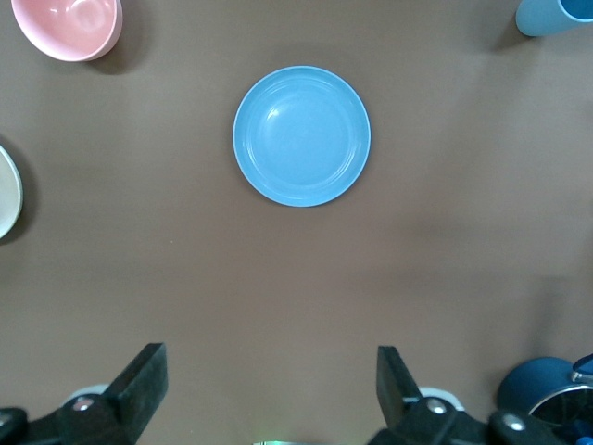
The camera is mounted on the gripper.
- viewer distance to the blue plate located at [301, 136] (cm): 53.6
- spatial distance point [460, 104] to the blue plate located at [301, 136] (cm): 23.7
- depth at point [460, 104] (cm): 52.3
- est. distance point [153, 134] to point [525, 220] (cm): 59.4
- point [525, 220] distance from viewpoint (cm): 55.8
